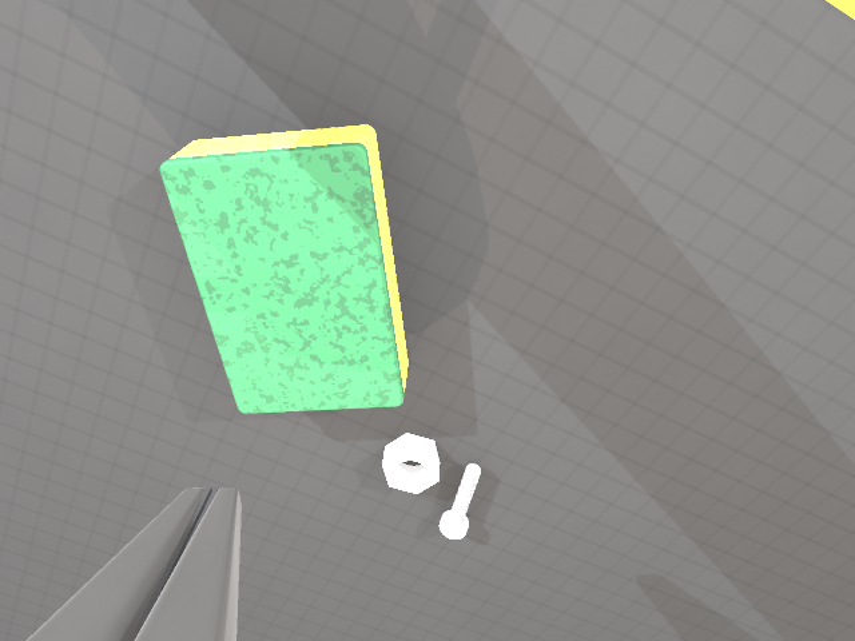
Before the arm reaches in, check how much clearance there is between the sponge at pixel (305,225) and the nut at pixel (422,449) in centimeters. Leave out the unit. 4.0
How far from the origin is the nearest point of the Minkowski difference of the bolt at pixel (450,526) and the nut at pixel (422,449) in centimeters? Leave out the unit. 1.2
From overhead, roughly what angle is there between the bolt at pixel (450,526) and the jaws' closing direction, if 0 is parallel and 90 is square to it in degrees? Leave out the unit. 76
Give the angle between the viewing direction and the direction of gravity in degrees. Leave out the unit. 31
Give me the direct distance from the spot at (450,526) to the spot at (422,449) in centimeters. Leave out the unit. 5.3
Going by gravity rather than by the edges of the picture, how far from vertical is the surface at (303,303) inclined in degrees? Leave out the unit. 90
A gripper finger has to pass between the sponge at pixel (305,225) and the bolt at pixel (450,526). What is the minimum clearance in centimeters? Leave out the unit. 6.4
